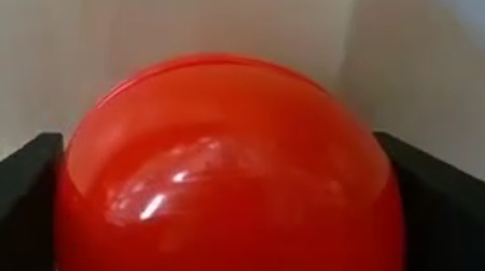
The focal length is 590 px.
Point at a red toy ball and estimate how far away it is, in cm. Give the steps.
Location: (230, 232)
Opposite edges: (57, 219), (400, 219)
Size in pixels = 400 − 57 = 343 px
Physical size ≈ 4.9 cm
Distance = focal length × physical size ÷ size in pixels = 590 × 4.9 ÷ 343 = 8.4 cm
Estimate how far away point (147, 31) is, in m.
0.108
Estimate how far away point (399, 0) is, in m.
0.107
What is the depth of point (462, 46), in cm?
10.9
